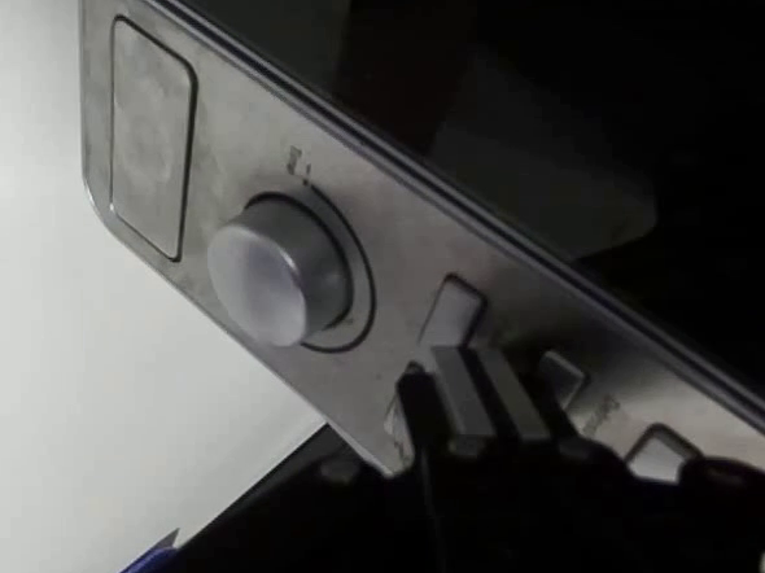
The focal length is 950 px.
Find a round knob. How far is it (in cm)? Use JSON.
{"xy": [279, 271], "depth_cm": 19.8}
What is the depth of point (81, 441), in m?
0.390
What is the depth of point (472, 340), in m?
0.181
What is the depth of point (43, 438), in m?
0.365
